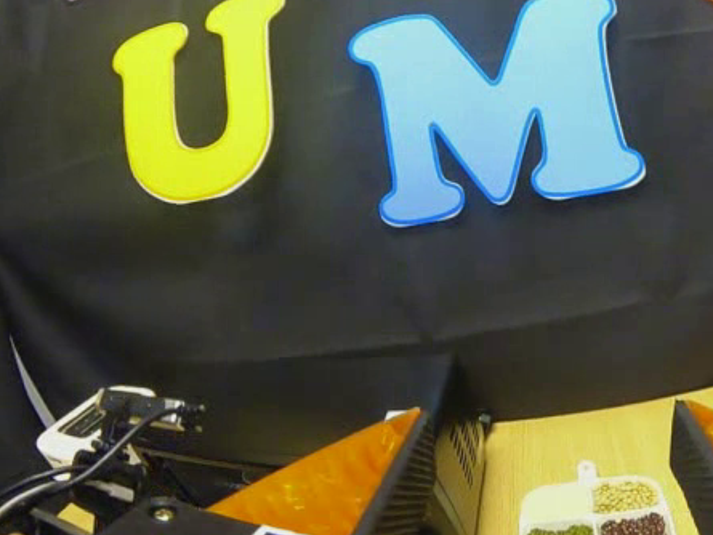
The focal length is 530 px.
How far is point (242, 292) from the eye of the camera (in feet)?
2.48

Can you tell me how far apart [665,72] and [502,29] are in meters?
0.21

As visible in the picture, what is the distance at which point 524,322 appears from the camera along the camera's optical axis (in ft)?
2.12

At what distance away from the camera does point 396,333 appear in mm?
705

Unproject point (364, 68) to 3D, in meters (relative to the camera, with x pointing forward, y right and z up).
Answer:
(0.611, -0.003, 0.282)

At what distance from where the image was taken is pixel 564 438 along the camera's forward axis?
2.040ft

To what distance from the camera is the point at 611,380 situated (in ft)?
2.09

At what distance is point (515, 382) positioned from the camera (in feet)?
2.23

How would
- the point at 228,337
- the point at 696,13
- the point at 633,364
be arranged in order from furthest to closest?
1. the point at 228,337
2. the point at 633,364
3. the point at 696,13

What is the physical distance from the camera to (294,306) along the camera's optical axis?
739 mm

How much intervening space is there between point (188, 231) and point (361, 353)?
325 millimetres

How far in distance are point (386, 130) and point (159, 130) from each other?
14.37 inches

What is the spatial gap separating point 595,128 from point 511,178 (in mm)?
124

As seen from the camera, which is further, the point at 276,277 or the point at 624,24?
the point at 276,277

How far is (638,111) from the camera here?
0.52 m

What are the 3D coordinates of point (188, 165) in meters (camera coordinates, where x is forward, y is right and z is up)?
(0.723, -0.258, 0.155)

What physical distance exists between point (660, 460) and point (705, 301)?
0.826ft

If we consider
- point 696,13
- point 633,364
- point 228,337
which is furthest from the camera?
point 228,337

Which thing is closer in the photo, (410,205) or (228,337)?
(410,205)

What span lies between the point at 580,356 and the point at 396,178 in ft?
1.20

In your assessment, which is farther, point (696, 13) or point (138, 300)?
point (138, 300)

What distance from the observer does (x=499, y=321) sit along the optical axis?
657mm

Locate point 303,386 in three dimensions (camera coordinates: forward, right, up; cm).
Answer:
(58.7, -6.9, -15.6)
